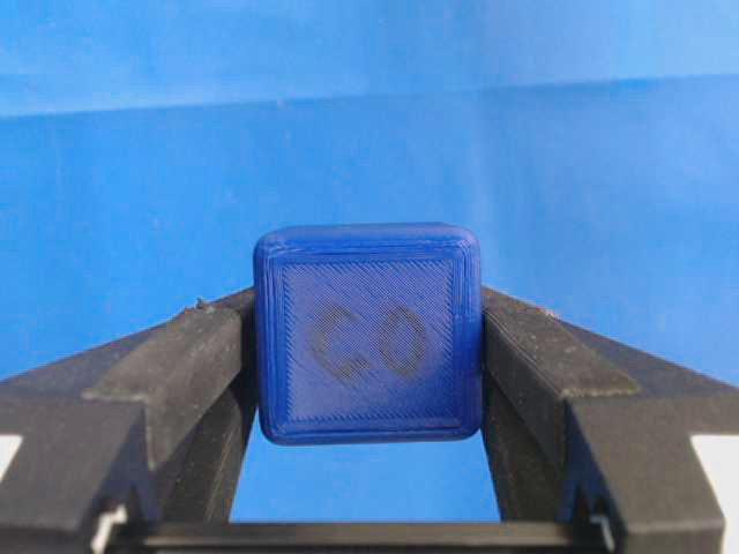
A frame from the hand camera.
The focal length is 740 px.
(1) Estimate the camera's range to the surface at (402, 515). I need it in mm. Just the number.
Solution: 345
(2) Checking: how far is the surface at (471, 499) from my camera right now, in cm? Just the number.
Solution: 34.5
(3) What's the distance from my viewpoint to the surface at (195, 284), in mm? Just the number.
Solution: 333
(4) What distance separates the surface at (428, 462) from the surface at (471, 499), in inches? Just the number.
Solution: 1.1
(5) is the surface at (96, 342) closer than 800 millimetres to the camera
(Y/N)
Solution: Y
